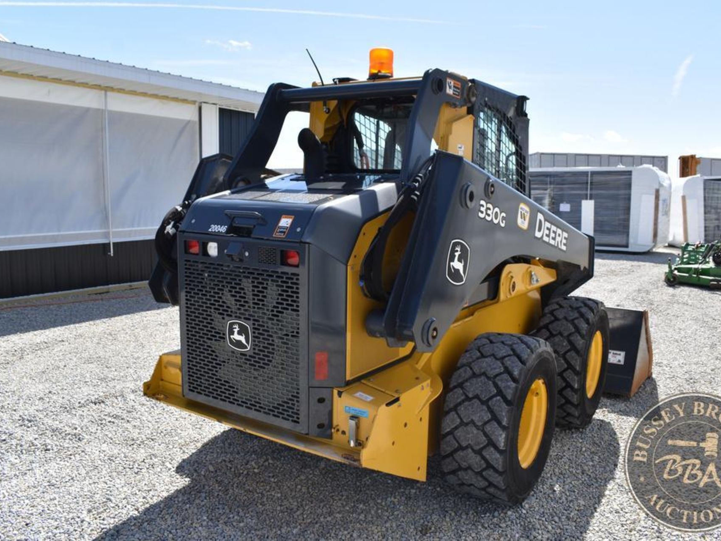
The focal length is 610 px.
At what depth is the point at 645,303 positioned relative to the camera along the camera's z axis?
9.98 meters

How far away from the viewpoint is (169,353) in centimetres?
376

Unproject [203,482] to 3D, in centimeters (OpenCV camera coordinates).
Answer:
(-94, 127, 367)

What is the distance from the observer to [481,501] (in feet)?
11.2

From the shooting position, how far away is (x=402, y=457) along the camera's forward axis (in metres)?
2.95

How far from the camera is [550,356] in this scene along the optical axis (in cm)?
360

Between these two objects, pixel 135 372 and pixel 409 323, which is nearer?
pixel 409 323

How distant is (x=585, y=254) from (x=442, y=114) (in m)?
2.05

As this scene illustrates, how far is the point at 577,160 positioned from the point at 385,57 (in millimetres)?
32224

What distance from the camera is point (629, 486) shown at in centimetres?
372

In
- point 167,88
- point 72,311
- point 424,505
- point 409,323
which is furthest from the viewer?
point 167,88

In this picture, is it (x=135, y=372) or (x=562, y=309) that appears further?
(x=135, y=372)

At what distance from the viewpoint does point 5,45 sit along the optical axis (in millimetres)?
8008

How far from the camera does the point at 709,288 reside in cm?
1151

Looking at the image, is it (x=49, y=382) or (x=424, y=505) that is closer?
(x=424, y=505)

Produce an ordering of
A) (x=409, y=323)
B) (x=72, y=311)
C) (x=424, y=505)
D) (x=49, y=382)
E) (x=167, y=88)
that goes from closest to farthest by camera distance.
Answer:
(x=409, y=323), (x=424, y=505), (x=49, y=382), (x=72, y=311), (x=167, y=88)

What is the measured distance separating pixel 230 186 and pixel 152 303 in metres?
5.93

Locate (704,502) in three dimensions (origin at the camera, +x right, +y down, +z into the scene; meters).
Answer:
(2.01, 1.36, 3.57)

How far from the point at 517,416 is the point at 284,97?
2.41m

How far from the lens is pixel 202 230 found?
326 cm

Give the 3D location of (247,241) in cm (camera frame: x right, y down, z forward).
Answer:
(-56, -15, 305)

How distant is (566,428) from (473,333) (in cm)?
129

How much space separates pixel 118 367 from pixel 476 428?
4.11m
